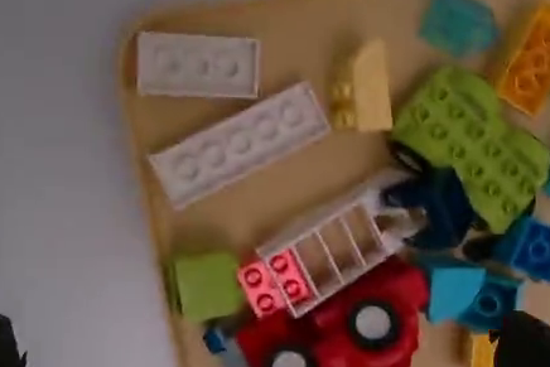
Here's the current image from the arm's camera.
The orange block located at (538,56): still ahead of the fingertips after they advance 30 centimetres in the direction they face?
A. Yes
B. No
B.
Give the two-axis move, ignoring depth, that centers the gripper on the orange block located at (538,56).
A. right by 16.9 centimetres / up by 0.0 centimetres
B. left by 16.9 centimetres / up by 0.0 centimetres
A.
